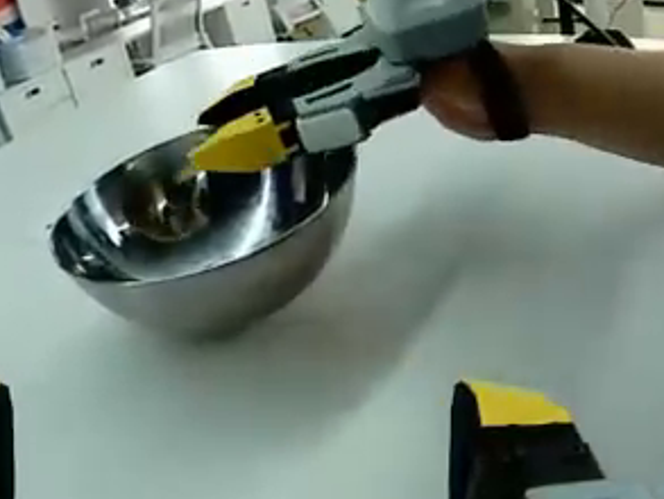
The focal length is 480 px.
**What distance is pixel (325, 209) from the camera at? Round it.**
The estimated depth of pixel (325, 209) from the camera is 24 centimetres.

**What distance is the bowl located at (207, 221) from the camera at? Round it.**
The estimated depth of the bowl located at (207, 221) from the camera is 34 centimetres.

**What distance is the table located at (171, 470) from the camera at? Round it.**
The estimated depth of the table located at (171, 470) from the camera is 22 centimetres.

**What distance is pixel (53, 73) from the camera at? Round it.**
The estimated depth of pixel (53, 73) from the camera is 195 centimetres.

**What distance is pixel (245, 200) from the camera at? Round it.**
The estimated depth of pixel (245, 200) from the camera is 35 centimetres.

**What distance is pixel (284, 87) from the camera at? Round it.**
The estimated depth of pixel (284, 87) from the camera is 29 centimetres.

